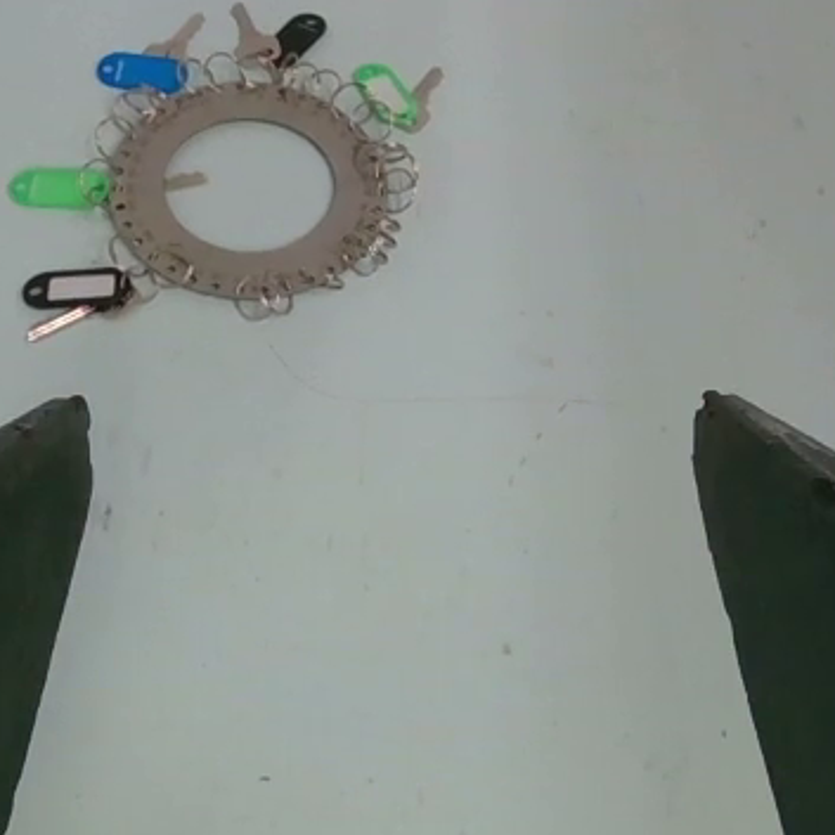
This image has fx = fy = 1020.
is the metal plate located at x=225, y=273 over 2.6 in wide Yes
